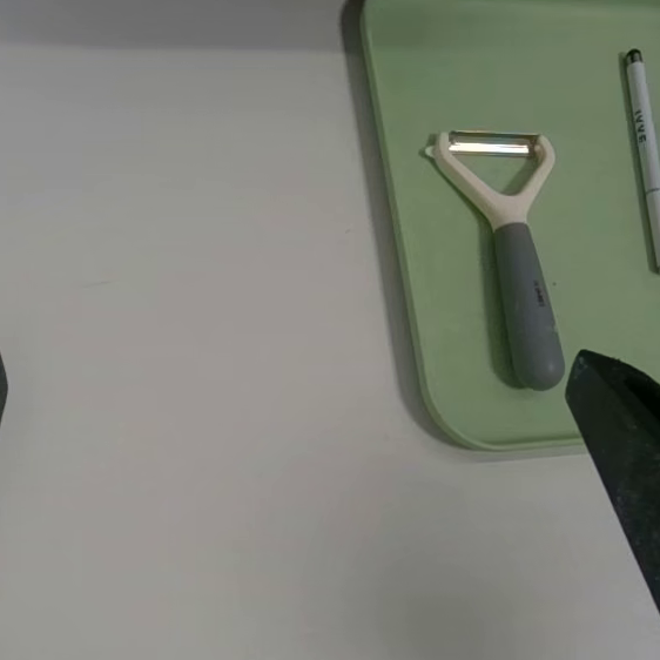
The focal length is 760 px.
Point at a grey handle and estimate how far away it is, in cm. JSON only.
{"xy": [538, 359], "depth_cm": 35.5}
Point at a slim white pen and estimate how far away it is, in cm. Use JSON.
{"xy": [652, 180], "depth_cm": 41.4}
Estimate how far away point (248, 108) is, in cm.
38.7
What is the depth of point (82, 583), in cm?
31.4
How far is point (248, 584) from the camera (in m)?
0.33
